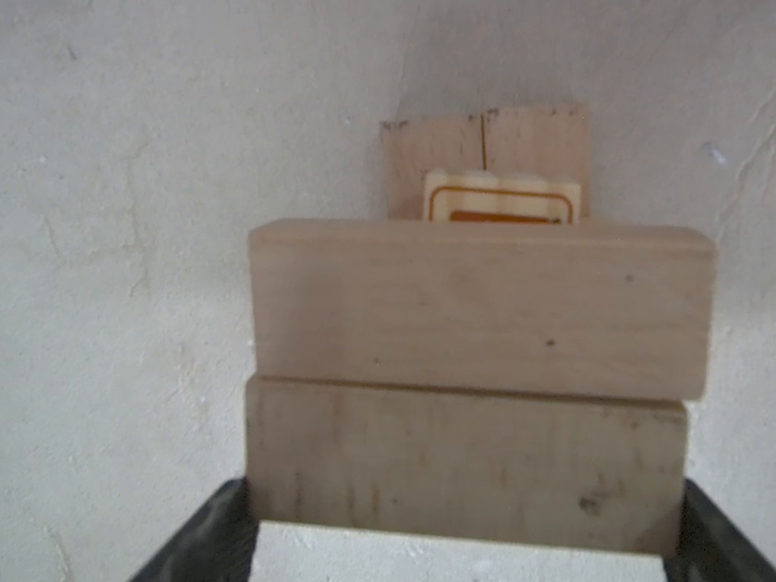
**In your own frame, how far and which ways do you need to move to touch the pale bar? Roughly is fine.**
Right 3 millimetres, up 14 millimetres, back 1 millimetre.

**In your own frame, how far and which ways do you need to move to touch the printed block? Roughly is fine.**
Right 9 millimetres, up 48 millimetres, forward 25 millimetres.

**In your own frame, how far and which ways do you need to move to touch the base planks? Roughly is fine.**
Right 11 millimetres, up 49 millimetres, forward 56 millimetres.

